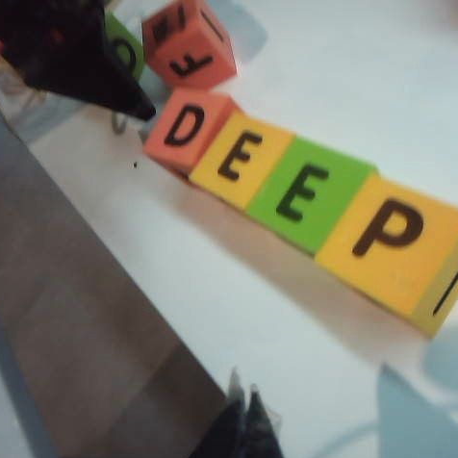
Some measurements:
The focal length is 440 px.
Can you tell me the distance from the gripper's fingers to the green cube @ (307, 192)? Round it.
approx 13 centimeters
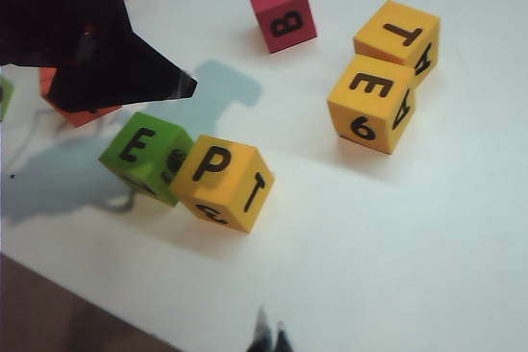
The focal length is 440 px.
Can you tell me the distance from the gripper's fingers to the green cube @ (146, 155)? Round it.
approx 27 centimeters
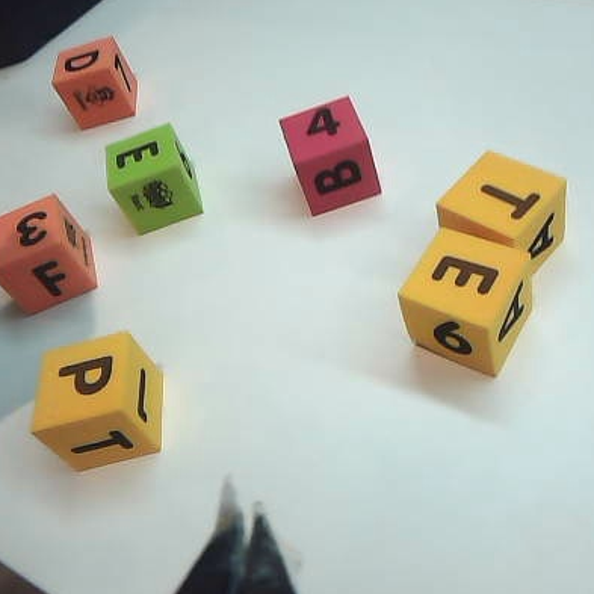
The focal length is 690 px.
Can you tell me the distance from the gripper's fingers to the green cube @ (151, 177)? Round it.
approx 40 centimeters
